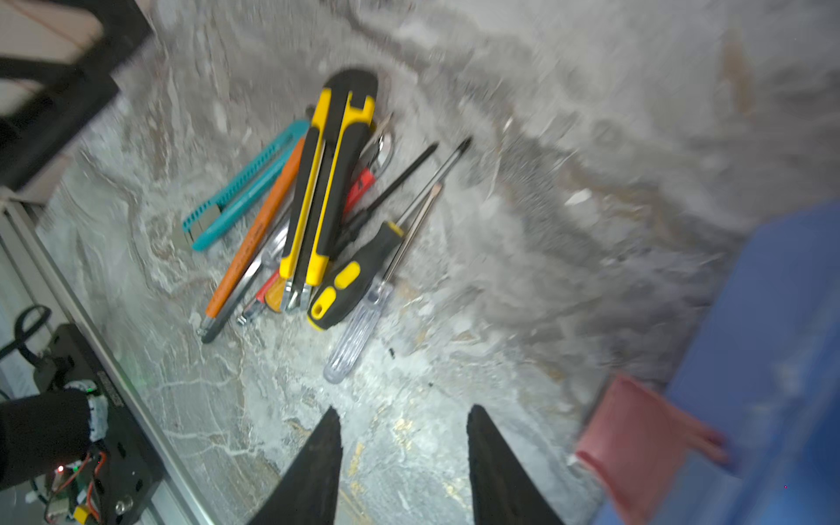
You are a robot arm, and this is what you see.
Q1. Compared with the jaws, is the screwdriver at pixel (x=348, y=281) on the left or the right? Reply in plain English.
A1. That's left.

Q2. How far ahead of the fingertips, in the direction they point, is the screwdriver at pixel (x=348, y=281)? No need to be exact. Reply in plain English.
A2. 4 inches or so.

